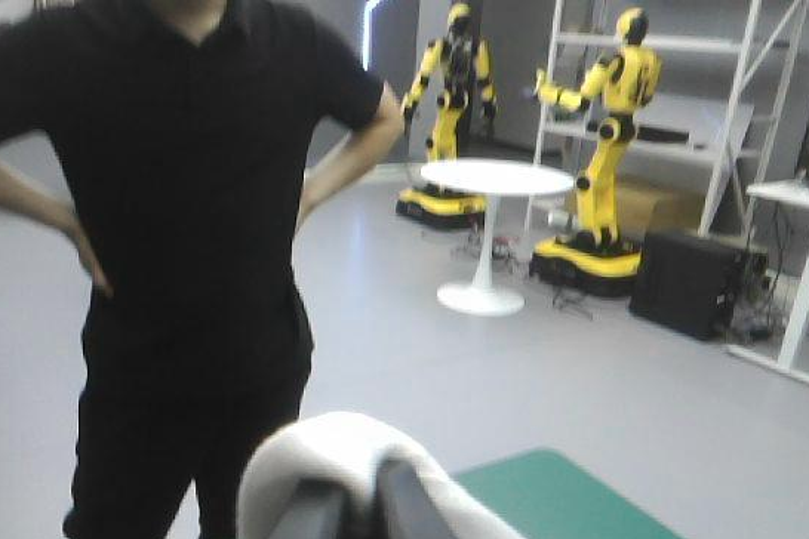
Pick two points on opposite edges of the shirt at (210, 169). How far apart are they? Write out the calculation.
Real span ≈ 47.9 cm
Endpoints: (89, 234), (377, 80)
Span in the image = √((377 − 89)² + (234 − 80)²) = 327 px
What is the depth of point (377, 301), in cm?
396.1
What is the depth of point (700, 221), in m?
4.625
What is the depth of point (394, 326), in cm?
366.2
